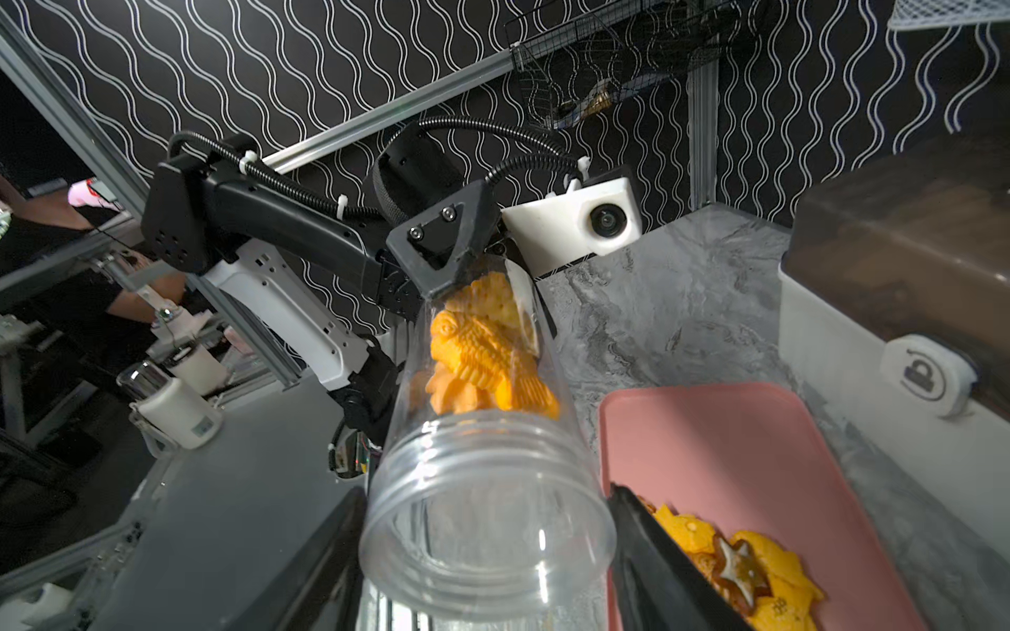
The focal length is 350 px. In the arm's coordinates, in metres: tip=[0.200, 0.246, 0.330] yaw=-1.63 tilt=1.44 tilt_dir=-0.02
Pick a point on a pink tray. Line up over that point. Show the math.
Pink tray: pixel (720, 452)
Spot straight below the gripper: (492, 510)
Offset right in the image: about 0.171 m
Offset up in the image: about 0.189 m
Image right, in the arm's axes = (cos(yaw), sin(yaw)) = (cos(-1.63), sin(-1.63)) = (-0.059, -0.998)
Image up, in the arm's axes = (-sin(yaw), cos(yaw)) = (0.998, -0.059)
Move = offset right * image right + offset up * image up = 0.171 * (-0.059, -0.998) + 0.189 * (0.998, -0.059) = (0.179, -0.182) m
New position = tip + move = (0.200, 0.246) + (0.179, -0.182) = (0.379, 0.064) m
Distance to move = sqrt(0.179^2 + (-0.182)^2) = 0.255 m
Lined up before the move (within 0.02 m)? 0.255 >= 0.02, so no
